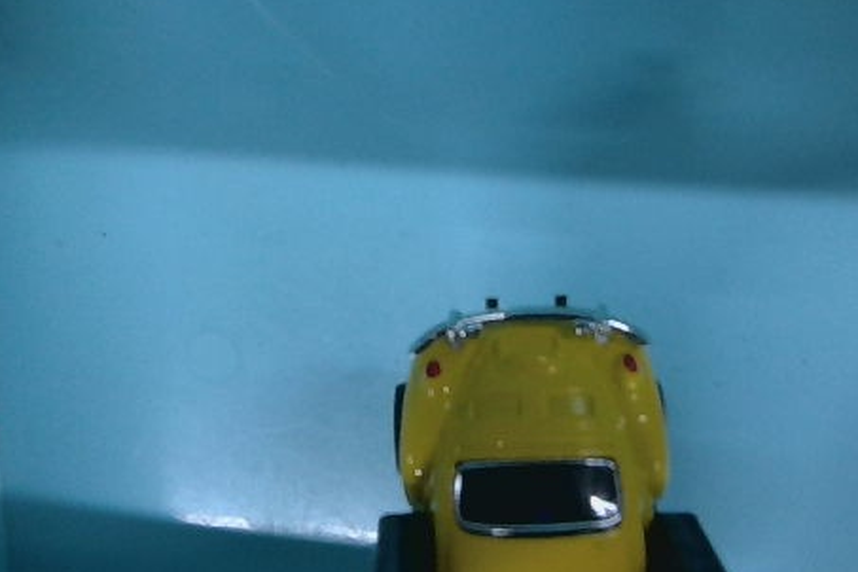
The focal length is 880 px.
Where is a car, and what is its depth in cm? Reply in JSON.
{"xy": [531, 436], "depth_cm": 14.0}
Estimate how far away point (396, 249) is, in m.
0.204
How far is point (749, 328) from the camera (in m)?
0.197
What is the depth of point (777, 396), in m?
0.200
